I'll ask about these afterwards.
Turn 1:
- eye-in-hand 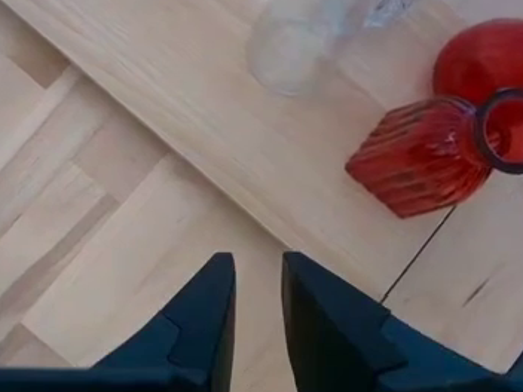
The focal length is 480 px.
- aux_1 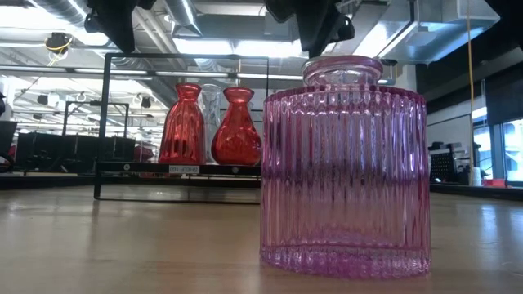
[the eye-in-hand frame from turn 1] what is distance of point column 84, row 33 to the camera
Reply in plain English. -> 29.1 cm from the camera.
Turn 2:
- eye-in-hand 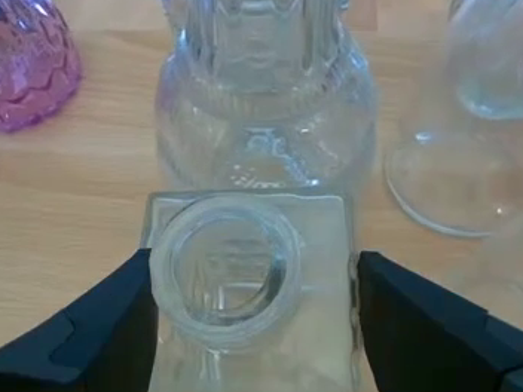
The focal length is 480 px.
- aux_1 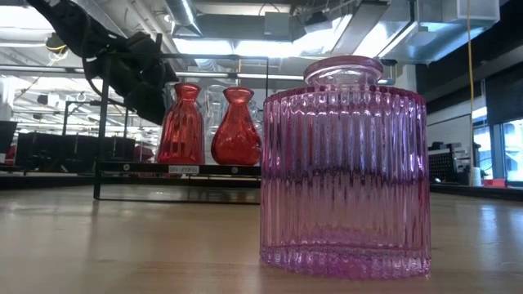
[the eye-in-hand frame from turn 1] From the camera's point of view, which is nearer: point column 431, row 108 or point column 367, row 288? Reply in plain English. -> Point column 431, row 108, by the look of it.
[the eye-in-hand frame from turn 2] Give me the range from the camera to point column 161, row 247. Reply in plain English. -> It's 10.3 cm away.
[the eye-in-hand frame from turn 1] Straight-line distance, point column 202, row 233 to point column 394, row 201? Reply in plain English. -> roughly 12.9 cm
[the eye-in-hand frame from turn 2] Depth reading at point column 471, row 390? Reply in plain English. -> It's 6.9 cm away.
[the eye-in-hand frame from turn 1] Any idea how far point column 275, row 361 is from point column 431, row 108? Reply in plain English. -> 19.8 cm or so.
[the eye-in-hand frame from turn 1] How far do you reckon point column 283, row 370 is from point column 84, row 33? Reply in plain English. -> Around 26.3 cm.
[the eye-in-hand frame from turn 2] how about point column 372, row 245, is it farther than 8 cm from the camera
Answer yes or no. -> yes
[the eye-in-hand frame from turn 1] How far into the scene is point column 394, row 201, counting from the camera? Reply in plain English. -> Estimated at 30.2 cm.
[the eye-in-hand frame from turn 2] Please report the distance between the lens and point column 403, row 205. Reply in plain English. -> Close to 20.3 cm.
